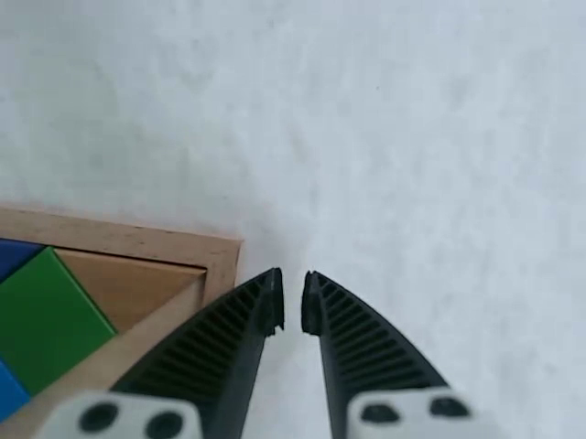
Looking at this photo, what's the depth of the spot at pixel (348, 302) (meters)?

Approximately 0.113 meters

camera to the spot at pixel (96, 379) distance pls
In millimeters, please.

Approximately 144 millimeters

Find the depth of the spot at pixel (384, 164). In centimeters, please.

Approximately 14.2 centimeters

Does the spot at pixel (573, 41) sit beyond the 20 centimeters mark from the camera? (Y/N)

N

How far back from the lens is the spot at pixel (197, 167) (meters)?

Approximately 0.142 meters

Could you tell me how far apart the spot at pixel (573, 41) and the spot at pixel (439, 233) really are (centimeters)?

Approximately 7.9 centimeters

